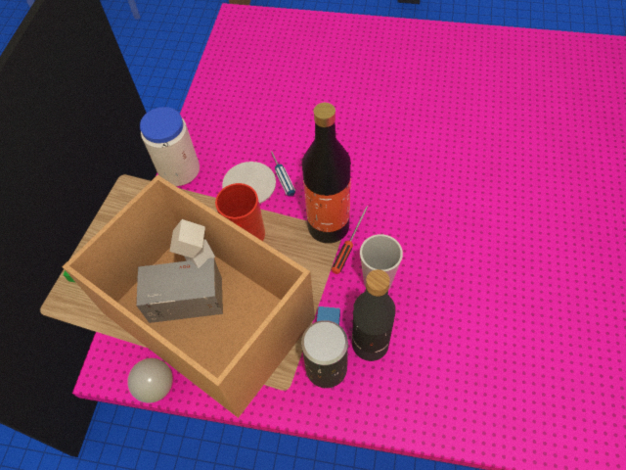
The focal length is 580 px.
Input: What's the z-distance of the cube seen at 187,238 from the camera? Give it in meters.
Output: 0.892 m.
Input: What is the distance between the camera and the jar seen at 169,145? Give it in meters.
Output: 1.017 m.
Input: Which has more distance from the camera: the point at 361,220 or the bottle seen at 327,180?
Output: The point at 361,220.
